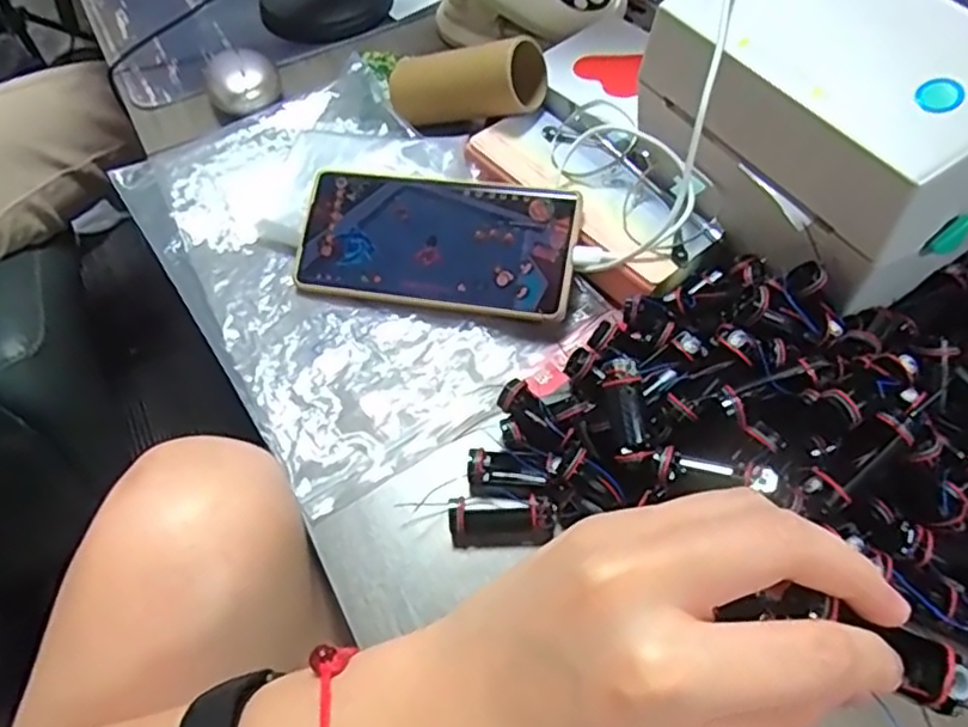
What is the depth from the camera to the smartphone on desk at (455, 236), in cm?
42.1
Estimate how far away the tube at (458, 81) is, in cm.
47.1
